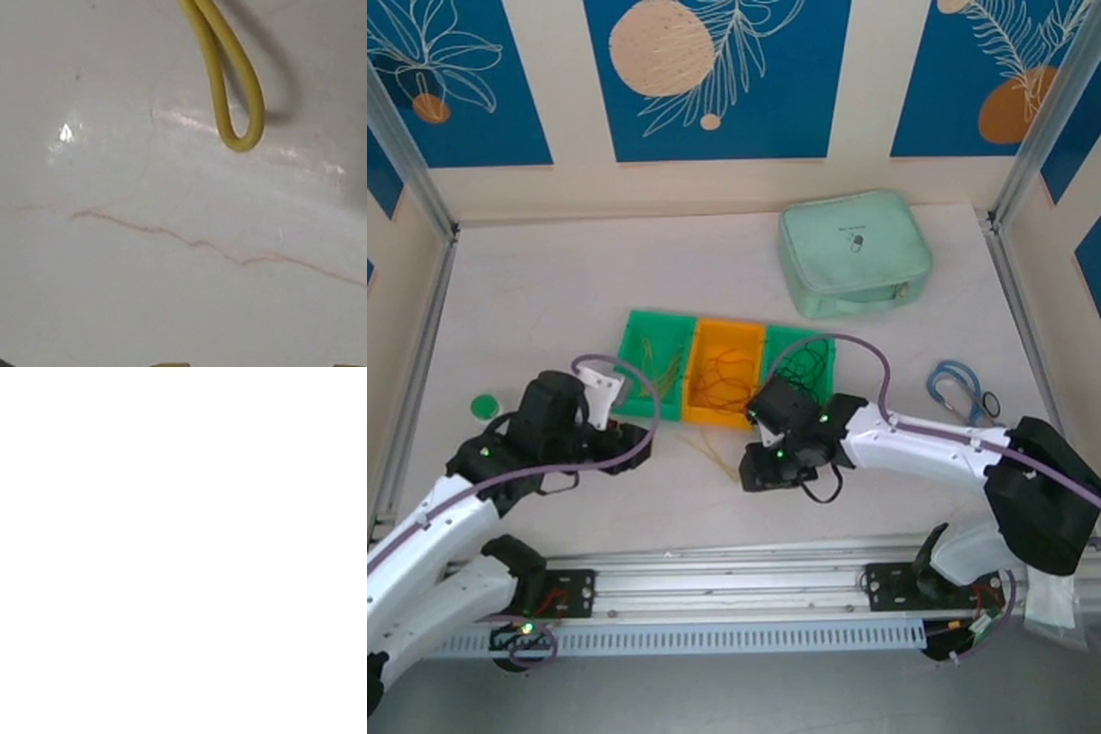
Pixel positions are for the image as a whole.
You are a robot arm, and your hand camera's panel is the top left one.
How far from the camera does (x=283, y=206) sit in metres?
0.13

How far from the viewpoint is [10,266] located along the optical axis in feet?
0.60

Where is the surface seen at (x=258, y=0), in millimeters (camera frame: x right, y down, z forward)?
(15, -36, 119)

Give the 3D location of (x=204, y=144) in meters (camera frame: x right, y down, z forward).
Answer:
(0.005, -0.009, 0.137)

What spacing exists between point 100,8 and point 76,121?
0.095 feet

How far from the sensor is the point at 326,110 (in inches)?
4.70

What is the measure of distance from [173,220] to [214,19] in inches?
1.97

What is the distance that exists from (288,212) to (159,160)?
1.29 inches

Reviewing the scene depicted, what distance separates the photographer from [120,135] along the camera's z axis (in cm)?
14.8

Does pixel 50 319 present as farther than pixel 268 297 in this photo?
Yes

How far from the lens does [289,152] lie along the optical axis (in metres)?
0.13

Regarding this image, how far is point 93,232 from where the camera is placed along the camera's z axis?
0.16m

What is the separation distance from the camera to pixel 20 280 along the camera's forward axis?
7.22 inches

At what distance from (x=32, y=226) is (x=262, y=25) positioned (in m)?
0.09

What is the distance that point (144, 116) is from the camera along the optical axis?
0.14 metres

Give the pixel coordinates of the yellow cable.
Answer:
(240,143)

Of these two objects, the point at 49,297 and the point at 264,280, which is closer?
the point at 264,280

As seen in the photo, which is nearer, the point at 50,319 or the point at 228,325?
the point at 228,325
